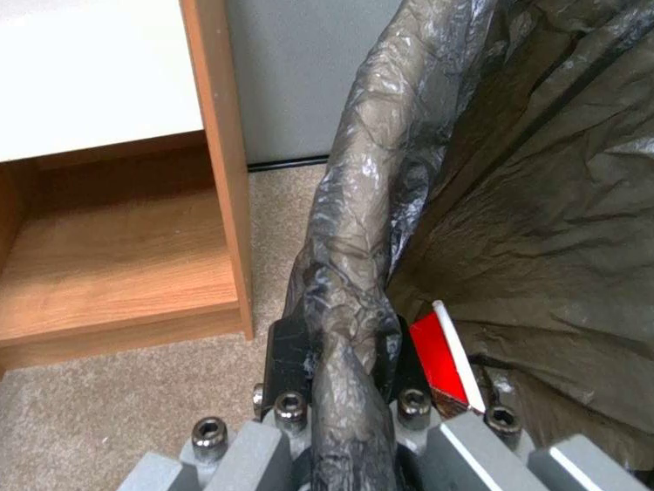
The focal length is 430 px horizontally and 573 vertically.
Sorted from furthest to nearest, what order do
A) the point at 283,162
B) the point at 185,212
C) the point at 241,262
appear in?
the point at 283,162
the point at 185,212
the point at 241,262

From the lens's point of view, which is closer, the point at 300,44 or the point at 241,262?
the point at 241,262

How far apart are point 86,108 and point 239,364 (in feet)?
1.044

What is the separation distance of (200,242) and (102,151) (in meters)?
0.266

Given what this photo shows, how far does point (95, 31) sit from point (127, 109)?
0.193 ft

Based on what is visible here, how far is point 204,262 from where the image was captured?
61.3 cm

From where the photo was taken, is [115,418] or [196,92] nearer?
[196,92]

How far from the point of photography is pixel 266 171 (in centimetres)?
83.2

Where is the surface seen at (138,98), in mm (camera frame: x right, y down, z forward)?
(-182, -106, 400)

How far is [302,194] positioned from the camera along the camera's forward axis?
79.4cm

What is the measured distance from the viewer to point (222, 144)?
465 mm

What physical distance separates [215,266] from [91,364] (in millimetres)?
212

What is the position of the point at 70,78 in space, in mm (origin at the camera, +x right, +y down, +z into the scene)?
(-236, -115, 377)

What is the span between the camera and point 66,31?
0.356 m

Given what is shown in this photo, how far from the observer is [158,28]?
370 millimetres

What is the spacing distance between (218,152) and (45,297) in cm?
34.2

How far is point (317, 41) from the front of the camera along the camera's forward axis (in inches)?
28.29

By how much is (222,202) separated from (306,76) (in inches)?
13.14

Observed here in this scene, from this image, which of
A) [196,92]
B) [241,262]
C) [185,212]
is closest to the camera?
[196,92]

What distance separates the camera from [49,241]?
63.7 cm

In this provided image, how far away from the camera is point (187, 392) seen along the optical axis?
56.7 cm

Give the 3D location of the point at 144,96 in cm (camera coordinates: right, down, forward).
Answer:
(-17.6, -10.7, 40.0)
